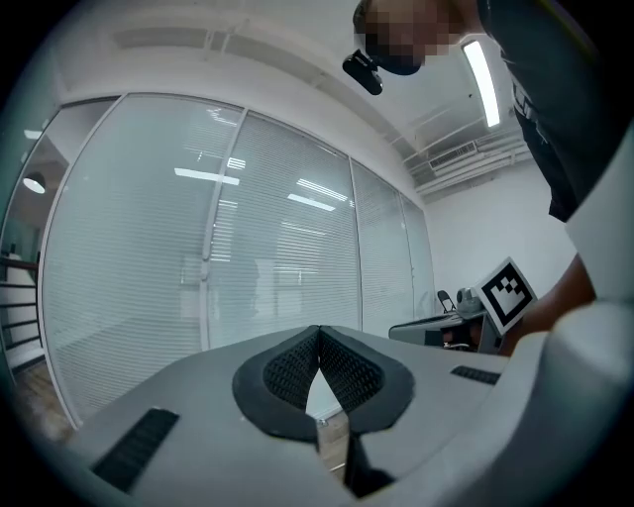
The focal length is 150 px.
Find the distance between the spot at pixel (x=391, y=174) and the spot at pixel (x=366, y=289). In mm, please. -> 1733 millimetres.
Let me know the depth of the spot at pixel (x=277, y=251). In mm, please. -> 825 millimetres.
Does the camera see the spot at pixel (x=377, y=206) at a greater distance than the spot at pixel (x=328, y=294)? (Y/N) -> Y.
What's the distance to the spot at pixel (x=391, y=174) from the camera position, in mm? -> 1869 millimetres.
